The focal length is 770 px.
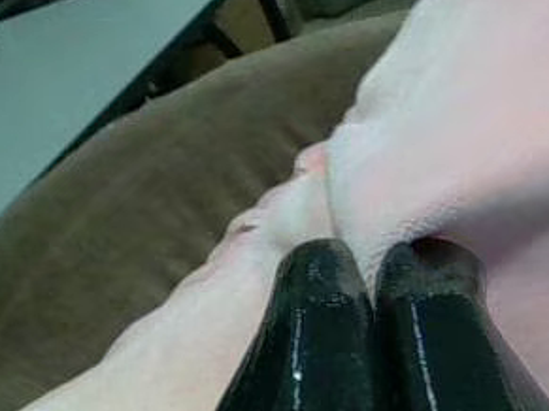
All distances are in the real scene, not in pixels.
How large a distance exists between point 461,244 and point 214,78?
2.008 ft

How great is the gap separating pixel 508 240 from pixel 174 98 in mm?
595

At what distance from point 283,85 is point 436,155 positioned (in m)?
0.575

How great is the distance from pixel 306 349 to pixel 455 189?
0.036m

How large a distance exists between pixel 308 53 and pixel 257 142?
0.363 ft

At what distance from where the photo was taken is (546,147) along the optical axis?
3.94 inches

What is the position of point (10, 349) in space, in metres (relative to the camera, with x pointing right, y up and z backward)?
(-0.166, -0.091, -0.492)

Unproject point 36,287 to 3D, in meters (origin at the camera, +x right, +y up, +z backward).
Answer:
(-0.160, -0.055, -0.526)

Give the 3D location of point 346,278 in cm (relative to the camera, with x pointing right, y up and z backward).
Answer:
(0.8, -0.8, -8.2)

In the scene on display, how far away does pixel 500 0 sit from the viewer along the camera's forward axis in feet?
0.400

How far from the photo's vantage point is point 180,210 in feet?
1.937

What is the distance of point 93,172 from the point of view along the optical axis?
607 mm

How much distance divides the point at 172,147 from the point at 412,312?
0.558m

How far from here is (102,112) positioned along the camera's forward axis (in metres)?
0.761

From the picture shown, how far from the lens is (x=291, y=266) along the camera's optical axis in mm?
85

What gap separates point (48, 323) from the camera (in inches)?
20.07

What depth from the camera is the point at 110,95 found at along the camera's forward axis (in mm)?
795

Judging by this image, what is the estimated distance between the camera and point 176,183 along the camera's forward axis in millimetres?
602
